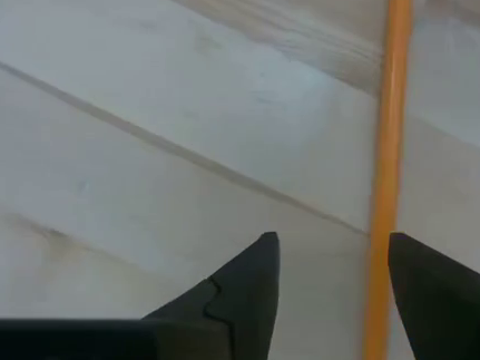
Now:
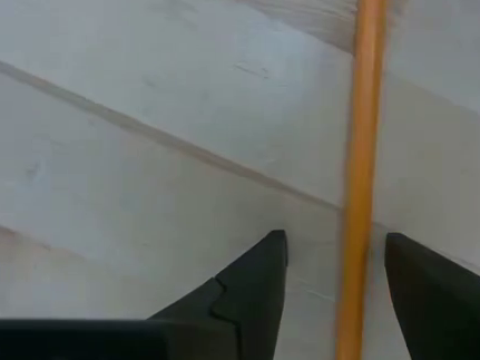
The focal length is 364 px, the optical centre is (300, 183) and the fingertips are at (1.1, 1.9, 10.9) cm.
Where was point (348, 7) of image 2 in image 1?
[356, 50]
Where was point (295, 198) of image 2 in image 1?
[324, 222]
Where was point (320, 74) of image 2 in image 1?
[334, 105]
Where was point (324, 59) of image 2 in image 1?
[337, 94]
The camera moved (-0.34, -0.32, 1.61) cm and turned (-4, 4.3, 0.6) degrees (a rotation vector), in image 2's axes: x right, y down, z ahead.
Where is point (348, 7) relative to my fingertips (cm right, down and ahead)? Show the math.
Same point in image 1: (356, 50)
Lens distortion: small
Without the rotation = (356, 50) rotated by (4, -4.3, -0.6) degrees = (328, 21)
Shift in x = 328 - 348 = -20 px
Pixels from centre = 328 - 300 = 28 px
Depth = (focal length · move right - pixels from centre · move ahead) / shift = (364 · (-0.34) - 28 · 1.61) / (-20) = (-123.76 - 45.08) / (-20) = -168.84 / (-20) = 8.4 cm
Right of the camera = (x - centre x) · depth / focal length = (348 - 300) · 8.4 / 364 = 1.1 cm
Down from the camera = (y - centre y) · depth / focal length = (7 - 183) · 8.4 / 364 = -4.1 cm
Offset = (right, down, depth) - fingertips = (1.1, -4.1, 8.4) - (1.1, 1.9, 10.9) = (0.0, -6.0, -2.5) cm
If I closed now, would that point be between the fingertips? no
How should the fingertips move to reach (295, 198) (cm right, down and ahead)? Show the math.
Same point in image 1: (324, 222)
Lens distortion: small
Without the rotation = (324, 222) rotated by (4, -4.3, -0.6) degrees = (297, 196)
Shift in x = 297 - 295 = 2 px, too small to triangulate
Depth by eye ≈ 9.2 cm
Right of the camera = (x - centre x) · depth / focal length = (295 - 300) · 9.2 / 364 = -0.1 cm
Down from the camera = (y - centre y) · depth / focal length = (198 - 183) · 9.2 / 364 = 0.4 cm
Offset = (right, down, depth) - fingertips = (-0.1, 0.4, 9.2) - (1.1, 1.9, 10.9) = (-1.2, -1.5, -1.7) cm
If I closed now, would that point be between the fingertips? no
